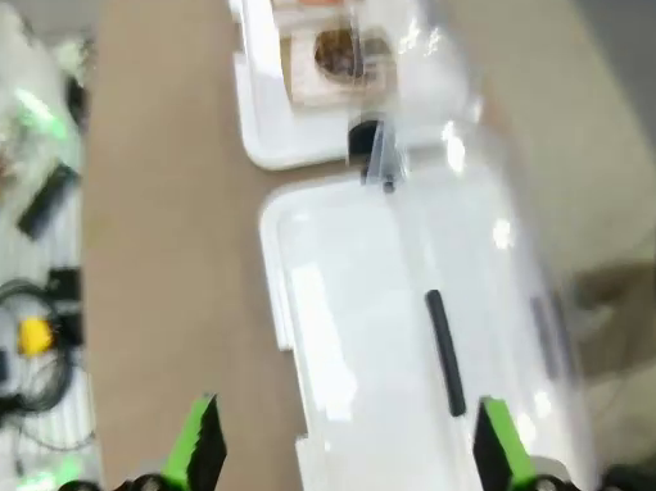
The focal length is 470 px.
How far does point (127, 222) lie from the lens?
1.897ft

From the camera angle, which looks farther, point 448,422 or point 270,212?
point 270,212

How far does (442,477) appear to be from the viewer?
45.3 centimetres

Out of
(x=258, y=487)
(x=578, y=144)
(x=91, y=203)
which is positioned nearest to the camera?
(x=258, y=487)

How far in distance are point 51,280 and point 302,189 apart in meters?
0.482

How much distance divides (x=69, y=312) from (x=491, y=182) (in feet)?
2.186

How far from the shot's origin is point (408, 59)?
43.6 centimetres

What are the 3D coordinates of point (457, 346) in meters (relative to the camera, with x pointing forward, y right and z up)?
(0.499, 0.146, -0.112)

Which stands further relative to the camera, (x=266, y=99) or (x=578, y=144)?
(x=578, y=144)

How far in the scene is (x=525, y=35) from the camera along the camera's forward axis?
150.1 centimetres

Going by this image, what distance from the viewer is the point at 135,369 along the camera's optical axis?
20.37 inches

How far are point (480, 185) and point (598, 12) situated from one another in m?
1.954

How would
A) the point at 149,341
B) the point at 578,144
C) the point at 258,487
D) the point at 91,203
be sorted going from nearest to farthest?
the point at 258,487 → the point at 149,341 → the point at 91,203 → the point at 578,144

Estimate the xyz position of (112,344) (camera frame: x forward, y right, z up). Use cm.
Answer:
(52.9, -26.9, -12.0)

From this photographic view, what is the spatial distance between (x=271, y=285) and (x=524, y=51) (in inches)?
56.30

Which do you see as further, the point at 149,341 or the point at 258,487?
the point at 149,341

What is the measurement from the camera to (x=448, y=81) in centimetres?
43.6

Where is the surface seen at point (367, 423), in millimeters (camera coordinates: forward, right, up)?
(477, 43, -192)

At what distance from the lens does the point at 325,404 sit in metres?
0.484

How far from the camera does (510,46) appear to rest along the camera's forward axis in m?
1.477

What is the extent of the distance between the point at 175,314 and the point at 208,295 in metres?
0.048

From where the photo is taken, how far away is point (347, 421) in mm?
478

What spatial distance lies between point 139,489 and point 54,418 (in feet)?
2.333
